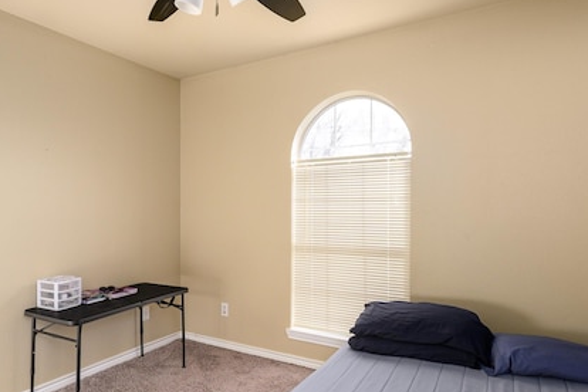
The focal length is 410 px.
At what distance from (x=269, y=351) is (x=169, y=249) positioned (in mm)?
1331

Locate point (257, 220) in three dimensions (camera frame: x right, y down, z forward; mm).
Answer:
(-334, 219, 3535)

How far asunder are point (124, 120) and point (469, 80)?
2.64m

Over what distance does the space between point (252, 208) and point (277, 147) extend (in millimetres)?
582

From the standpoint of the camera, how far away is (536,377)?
6.71 ft

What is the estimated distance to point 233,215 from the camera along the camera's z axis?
365 centimetres

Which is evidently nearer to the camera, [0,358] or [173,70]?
[0,358]

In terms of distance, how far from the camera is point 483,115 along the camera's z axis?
2.77 metres

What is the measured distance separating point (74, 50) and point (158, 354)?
2599mm

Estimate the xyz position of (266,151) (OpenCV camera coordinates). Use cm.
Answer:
(-26, -39, 351)

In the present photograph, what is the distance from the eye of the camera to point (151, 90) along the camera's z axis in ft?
11.9

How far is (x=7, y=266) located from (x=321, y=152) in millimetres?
2427

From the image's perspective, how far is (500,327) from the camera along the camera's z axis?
8.75 feet

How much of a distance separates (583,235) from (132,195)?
318 cm

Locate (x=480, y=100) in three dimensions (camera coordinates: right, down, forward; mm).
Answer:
(1183, -616, 2782)

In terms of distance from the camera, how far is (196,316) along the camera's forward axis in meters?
3.80

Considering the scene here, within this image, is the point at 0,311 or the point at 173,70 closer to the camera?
the point at 0,311

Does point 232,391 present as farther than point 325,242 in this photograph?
No

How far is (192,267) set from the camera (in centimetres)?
387

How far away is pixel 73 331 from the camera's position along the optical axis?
276cm

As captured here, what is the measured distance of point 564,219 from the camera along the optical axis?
255 cm
